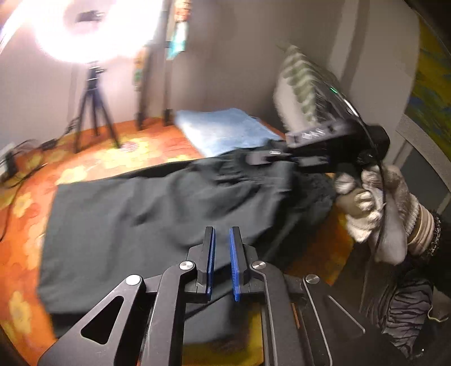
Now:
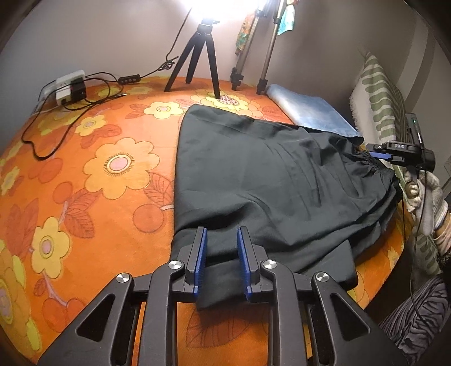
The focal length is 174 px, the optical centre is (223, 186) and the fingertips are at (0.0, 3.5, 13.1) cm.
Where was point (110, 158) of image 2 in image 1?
[37, 238]
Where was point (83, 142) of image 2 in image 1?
[19, 223]
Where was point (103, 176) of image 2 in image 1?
[36, 255]
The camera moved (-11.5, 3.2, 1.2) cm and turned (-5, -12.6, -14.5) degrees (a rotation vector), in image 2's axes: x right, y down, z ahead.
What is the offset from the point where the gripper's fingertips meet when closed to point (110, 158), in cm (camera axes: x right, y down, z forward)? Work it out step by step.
In image 1: (37, 238)
Lens distortion: too large to triangulate
Estimated depth ≈ 18.9 cm
Right of the camera ≈ -14.7 cm
Down from the camera ≈ -3.6 cm
From the fingertips = (right, down, depth) − fingertips = (-14.7, -3.6, 18.9) − (0.0, 3.5, 13.1) = (-14.7, -7.1, 5.8) cm
Would the fingertips close on that exact spot? no
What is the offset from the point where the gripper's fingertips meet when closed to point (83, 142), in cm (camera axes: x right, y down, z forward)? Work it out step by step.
In image 1: (19, 223)
Lens distortion: too large to triangulate
Estimated depth ≈ 19.7 cm
Right of the camera ≈ -21.6 cm
Down from the camera ≈ -6.8 cm
From the fingertips = (right, down, depth) − fingertips = (-21.6, -6.8, 19.7) − (0.0, 3.5, 13.1) = (-21.6, -10.3, 6.6) cm
Would the fingertips close on that exact spot? no
